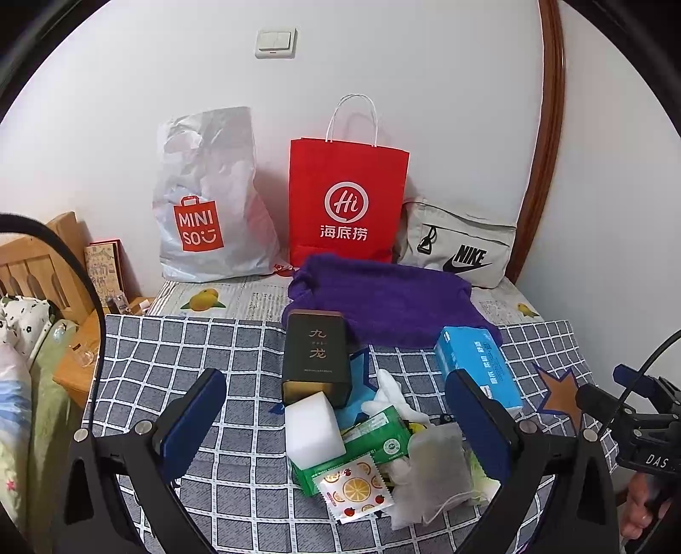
Query: Is the dark tea box at <315, 349> more than 12 cm wide from edge to edge? Reply YES or NO.
Result: NO
Query: Versus the dark tea box at <315, 349>, is the grey checked cloth at <239, 493> closer or farther in camera depth?
Result: closer
Query: which way does the white foam block at <313, 435> move in the image to get to the dark tea box at <315, 349>, up or down?
Result: up
